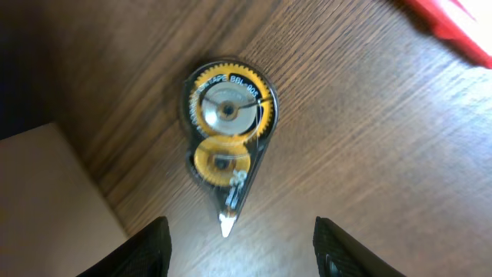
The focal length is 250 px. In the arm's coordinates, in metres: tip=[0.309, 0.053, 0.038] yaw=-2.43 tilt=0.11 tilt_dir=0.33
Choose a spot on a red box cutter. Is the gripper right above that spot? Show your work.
Red box cutter: pixel (458, 18)
Where the gripper would land: (251, 175)
Offset right in the image ≈ 0.080 m
Offset up in the image ≈ 0.075 m
Image right, in the arm's axes = (cos(yaw), sin(yaw)) = (cos(-2.43), sin(-2.43)) = (-0.757, -0.653)
Image up, in the arm's axes = (-sin(yaw), cos(yaw)) = (0.653, -0.757)
Move = offset right × image right + offset up × image up = 0.080 × (-0.757, -0.653) + 0.075 × (0.653, -0.757) = (-0.012, -0.109) m
Goal = tip + move = (0.309, 0.053) + (-0.012, -0.109) = (0.297, -0.056) m
Distance to move = √((-0.012)² + (-0.109)²) = 0.110 m
Lined up (within 0.02 m)? 0.110 ≥ 0.02, so no
